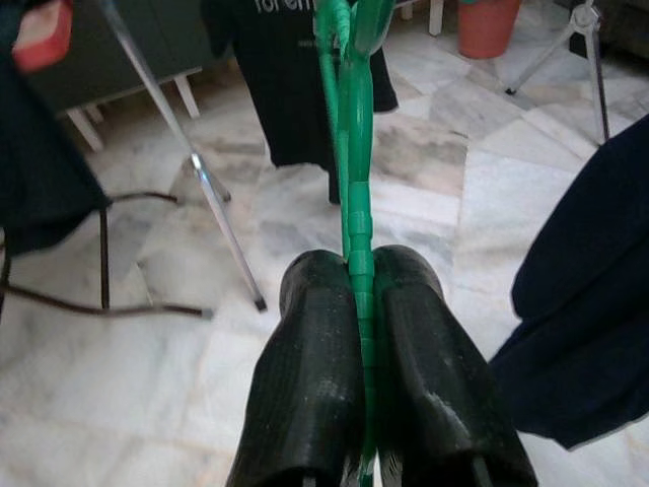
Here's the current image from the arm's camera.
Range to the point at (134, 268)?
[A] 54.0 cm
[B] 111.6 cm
[B]
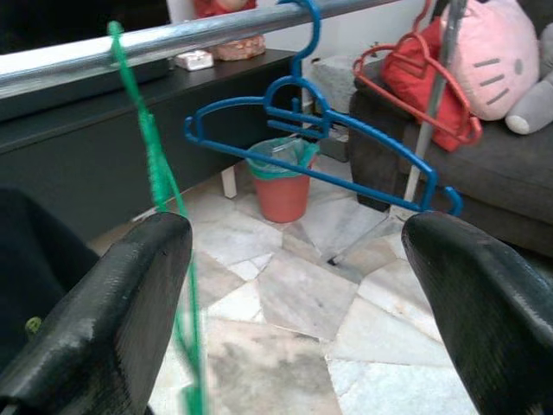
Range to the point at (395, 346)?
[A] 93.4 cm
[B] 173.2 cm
[A]
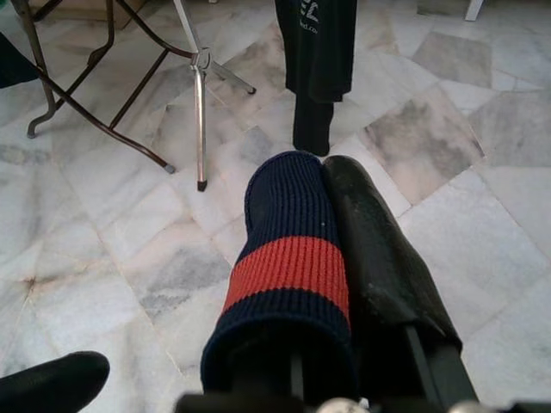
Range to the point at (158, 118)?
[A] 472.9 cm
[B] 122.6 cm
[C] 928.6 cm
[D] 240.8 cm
[B]
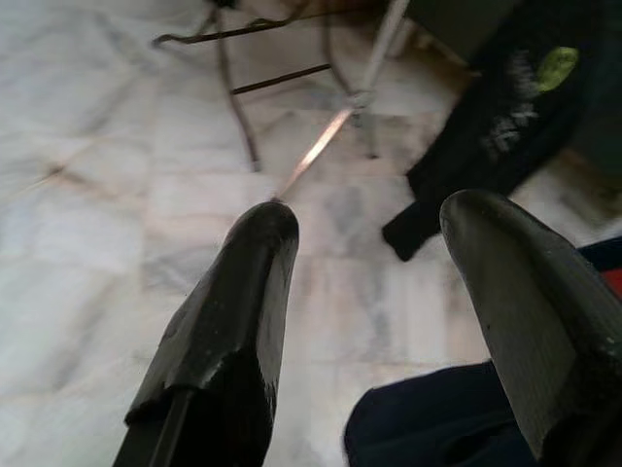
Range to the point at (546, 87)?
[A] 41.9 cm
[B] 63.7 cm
[B]
